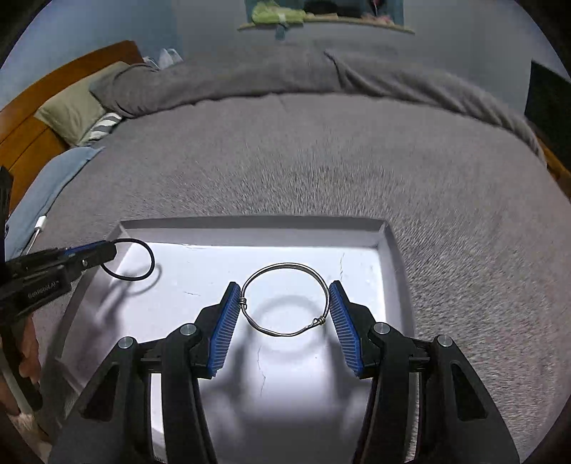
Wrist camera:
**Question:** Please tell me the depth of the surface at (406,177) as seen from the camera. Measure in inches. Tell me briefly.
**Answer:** About 9.3 inches.

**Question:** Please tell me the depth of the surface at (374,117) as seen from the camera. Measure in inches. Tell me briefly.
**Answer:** About 14.2 inches.

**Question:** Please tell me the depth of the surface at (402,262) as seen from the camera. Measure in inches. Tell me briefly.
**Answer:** About 5.0 inches.

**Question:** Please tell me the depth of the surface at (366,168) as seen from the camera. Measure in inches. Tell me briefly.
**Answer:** About 10.1 inches.

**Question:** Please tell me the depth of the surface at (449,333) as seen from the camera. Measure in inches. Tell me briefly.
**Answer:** About 4.6 inches.

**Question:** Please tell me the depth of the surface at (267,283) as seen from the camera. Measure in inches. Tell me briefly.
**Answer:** About 6.8 inches.

